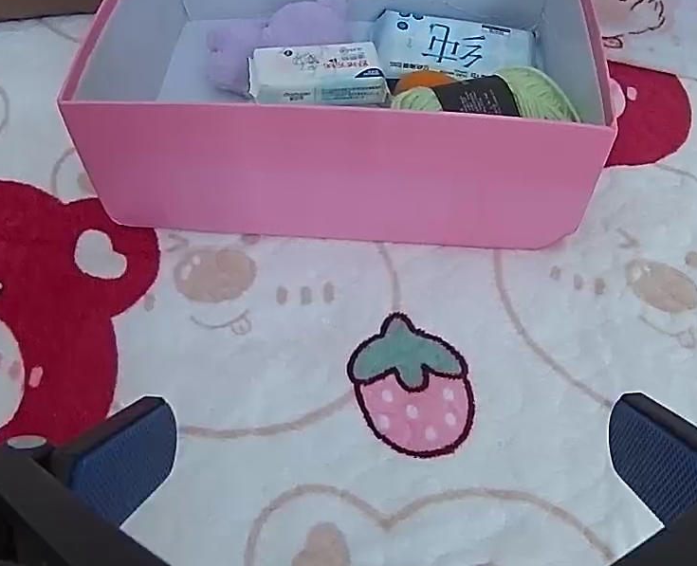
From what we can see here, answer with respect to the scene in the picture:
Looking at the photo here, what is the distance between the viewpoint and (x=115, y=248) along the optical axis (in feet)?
1.363

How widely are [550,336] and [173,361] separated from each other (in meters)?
0.207

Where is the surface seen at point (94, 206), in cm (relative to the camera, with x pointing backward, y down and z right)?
(-43.1, -4.8, -16.3)

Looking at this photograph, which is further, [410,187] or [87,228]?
[87,228]

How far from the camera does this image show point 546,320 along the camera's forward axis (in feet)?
1.258

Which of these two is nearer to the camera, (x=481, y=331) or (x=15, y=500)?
(x=15, y=500)

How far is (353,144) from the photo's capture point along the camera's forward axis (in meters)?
0.341

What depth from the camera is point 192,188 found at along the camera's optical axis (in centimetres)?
38.4

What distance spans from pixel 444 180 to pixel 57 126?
0.283 m

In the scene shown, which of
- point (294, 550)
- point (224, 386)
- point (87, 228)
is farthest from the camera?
point (87, 228)

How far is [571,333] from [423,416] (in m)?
0.097

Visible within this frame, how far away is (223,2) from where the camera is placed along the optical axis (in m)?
0.504

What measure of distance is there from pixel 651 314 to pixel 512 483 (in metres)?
0.134

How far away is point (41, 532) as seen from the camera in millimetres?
68

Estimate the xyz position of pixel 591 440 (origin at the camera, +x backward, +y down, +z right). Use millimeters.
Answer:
(-343, 82, 124)

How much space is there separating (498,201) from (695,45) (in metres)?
0.245

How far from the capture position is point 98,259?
410 millimetres

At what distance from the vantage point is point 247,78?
454 mm

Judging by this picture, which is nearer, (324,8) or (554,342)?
(554,342)

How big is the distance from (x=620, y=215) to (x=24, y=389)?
0.371 meters

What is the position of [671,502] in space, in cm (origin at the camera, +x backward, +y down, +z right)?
(-10.5, 3.8, 5.3)

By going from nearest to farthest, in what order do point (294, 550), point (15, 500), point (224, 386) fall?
point (15, 500)
point (294, 550)
point (224, 386)

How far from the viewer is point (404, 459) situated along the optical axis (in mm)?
342
